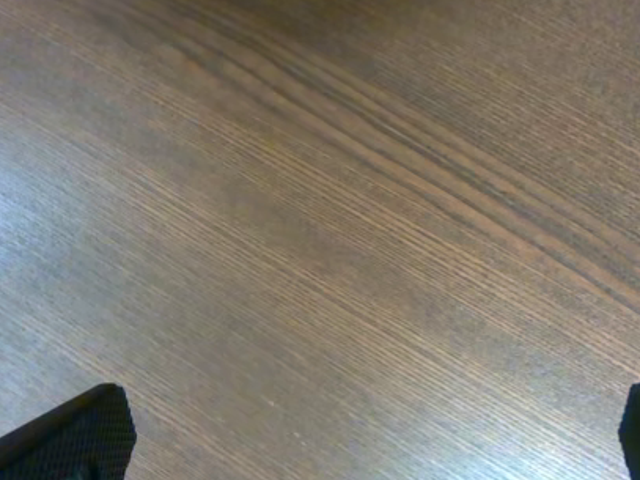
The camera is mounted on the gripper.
[INFO] depth at pixel [312, 3] (inches): 10.6
[INFO] pixel [191, 361] range from camera (inches): 11.2
[INFO] depth of pixel [297, 315] (inches): 10.8
